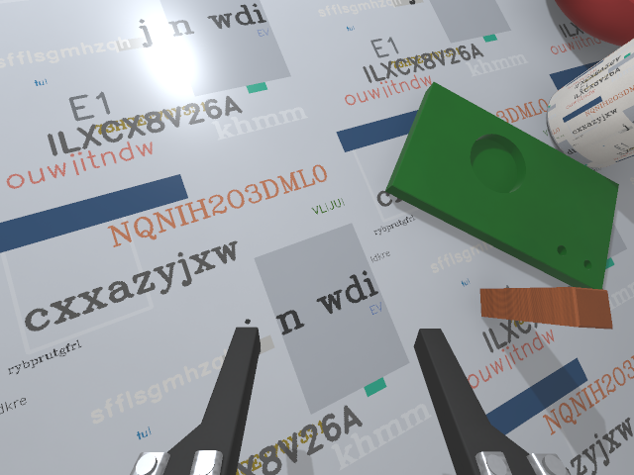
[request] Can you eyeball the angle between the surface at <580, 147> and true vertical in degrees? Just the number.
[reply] 0
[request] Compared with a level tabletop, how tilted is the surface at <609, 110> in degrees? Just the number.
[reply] 90
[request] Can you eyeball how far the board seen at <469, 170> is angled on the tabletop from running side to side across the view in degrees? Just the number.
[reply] 24
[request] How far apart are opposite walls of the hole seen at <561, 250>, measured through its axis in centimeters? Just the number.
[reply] 0.8
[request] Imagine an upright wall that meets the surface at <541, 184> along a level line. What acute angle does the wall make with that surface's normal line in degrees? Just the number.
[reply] 0
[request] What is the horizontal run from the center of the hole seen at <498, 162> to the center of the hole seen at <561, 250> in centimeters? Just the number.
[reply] 7.5
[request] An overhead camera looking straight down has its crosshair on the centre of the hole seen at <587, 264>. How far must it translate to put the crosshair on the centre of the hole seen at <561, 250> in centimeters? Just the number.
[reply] 2.2
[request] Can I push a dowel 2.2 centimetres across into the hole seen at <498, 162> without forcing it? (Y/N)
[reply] Y
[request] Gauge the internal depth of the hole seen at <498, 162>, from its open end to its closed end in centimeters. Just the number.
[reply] 0.7
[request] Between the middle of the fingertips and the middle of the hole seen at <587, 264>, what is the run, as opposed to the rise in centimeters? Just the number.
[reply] 19.5
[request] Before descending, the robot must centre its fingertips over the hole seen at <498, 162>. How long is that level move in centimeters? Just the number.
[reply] 16.9
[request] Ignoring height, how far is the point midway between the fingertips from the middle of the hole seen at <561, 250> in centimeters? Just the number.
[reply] 17.8
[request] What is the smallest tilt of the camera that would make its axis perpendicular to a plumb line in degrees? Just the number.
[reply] 75
